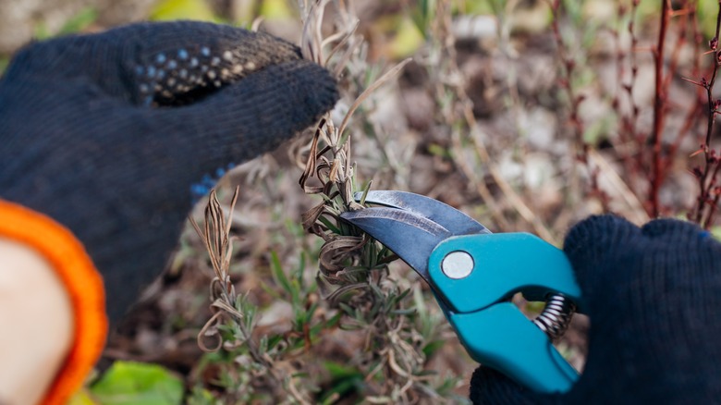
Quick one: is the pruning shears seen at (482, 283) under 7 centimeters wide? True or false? True
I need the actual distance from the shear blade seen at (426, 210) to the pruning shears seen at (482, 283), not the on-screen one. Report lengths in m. 0.043 meters
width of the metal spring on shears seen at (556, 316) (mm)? 12 millimeters
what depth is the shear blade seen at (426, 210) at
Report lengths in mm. 453 millimeters
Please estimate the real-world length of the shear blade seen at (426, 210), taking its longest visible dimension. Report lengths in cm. 6.3 centimeters
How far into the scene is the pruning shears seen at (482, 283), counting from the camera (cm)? 43.3 centimeters
